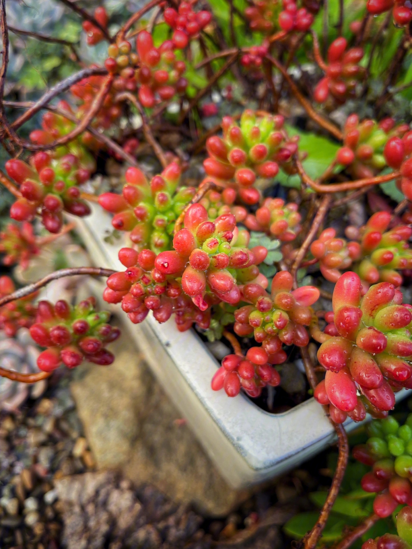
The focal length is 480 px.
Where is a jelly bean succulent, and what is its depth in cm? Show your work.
Location: (148, 206)
Edges: (117, 229), (180, 176)
Span in the image = sqrt((180 - 117)^2 + (229 - 176)^2) = 82 px
Real span ≈ 3.9 cm
Distance from the camera = focal length * real span / span in the image = 480 * 3.9 / 82 = 22.8 cm
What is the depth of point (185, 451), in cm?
32.1
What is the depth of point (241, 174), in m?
0.231
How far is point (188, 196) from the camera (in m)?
0.228
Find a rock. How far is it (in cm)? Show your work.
Location: (146, 433)
Edges: (84, 367), (222, 514)
Span in the image = sqrt((222 - 84)^2 + (514 - 367)^2) = 202 px
Real span ≈ 13.6 cm
Distance from the camera = focal length * real span / span in the image = 480 * 13.6 / 202 = 32.3 cm
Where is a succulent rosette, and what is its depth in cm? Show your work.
Location: (210, 257)
Edges: (174, 235), (253, 278)
Span in the image = sqrt((253 - 174)^2 + (278 - 235)^2) = 90 px
Real span ≈ 3.6 cm
Distance from the camera = focal length * real span / span in the image = 480 * 3.6 / 90 = 19.2 cm
